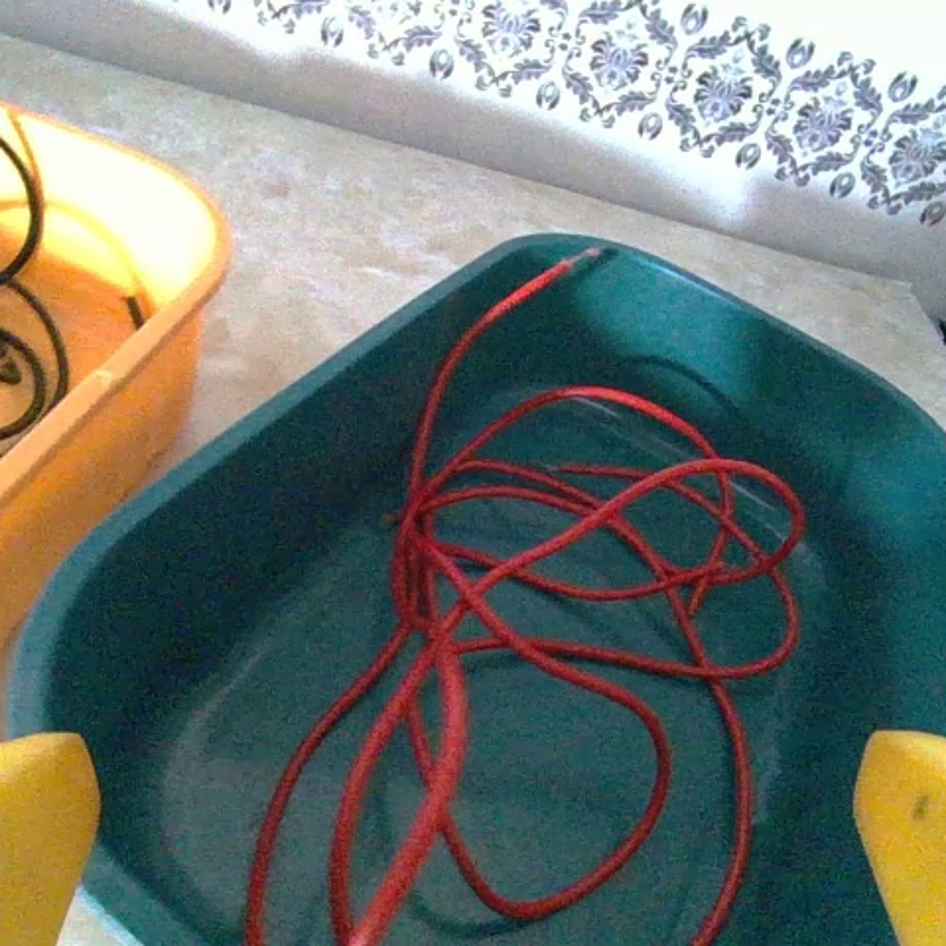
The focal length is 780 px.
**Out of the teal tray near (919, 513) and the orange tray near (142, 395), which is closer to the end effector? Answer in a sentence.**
The orange tray is nearest.

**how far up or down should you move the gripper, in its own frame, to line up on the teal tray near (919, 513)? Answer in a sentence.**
You'd move 3.9 cm down.

